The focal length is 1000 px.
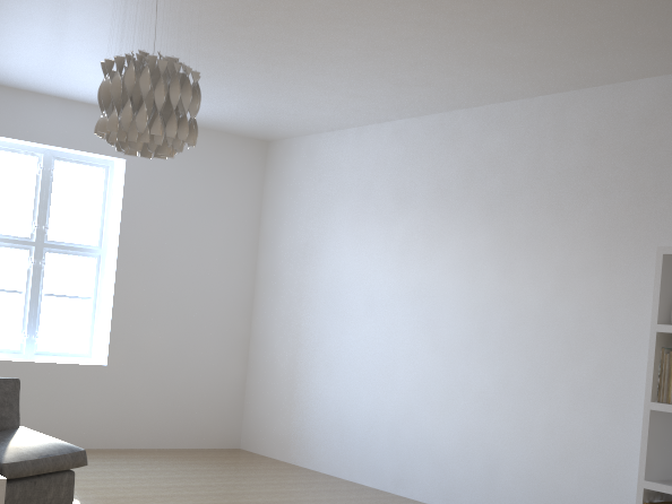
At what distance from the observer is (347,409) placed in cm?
779

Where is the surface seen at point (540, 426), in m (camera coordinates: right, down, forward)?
(1.27, 1.09, 6.27)

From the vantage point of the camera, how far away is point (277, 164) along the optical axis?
897cm

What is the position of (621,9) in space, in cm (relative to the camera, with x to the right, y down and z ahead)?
(134, -113, 481)

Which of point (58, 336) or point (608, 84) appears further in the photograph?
point (58, 336)

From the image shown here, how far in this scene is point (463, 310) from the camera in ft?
22.7

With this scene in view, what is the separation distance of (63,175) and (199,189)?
1.16 meters

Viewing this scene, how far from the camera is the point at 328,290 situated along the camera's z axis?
8.17 m

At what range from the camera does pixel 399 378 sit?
24.1 feet

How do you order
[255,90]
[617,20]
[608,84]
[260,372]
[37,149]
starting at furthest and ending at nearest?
[260,372] → [37,149] → [255,90] → [608,84] → [617,20]

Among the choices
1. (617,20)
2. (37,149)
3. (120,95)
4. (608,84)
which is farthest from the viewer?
(37,149)

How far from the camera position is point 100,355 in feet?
27.2

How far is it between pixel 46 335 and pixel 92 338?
388 millimetres

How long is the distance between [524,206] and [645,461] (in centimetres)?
198

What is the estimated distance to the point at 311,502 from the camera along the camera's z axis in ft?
21.7

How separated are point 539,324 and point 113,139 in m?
3.69

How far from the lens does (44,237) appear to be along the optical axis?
8067 millimetres

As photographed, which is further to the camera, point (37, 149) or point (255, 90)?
point (37, 149)

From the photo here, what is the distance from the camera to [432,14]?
201 inches

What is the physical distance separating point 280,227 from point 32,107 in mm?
2324

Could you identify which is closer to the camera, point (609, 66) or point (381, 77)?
point (609, 66)

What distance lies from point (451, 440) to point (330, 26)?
2.99 meters

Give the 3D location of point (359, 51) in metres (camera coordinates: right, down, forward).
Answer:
(0.13, -1.16, 5.89)
